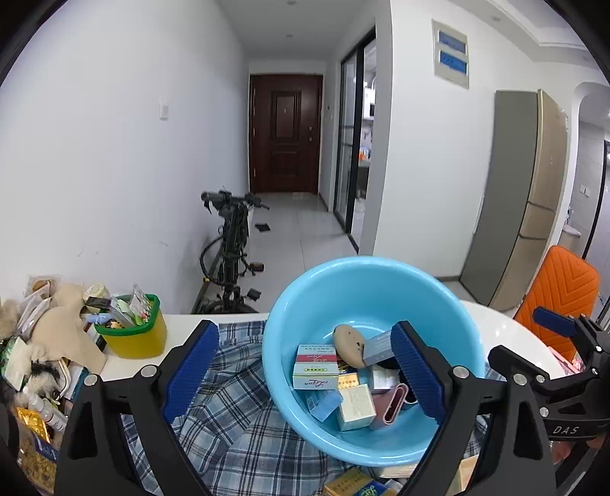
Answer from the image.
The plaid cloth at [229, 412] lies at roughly 28.8 cm from the camera.
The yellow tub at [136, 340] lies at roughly 31.3 cm from the camera.
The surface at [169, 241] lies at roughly 111.4 cm from the camera.
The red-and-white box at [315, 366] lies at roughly 27.2 cm from the camera.
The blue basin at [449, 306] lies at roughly 31.6 cm from the camera.
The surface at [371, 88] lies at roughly 202.4 cm from the camera.
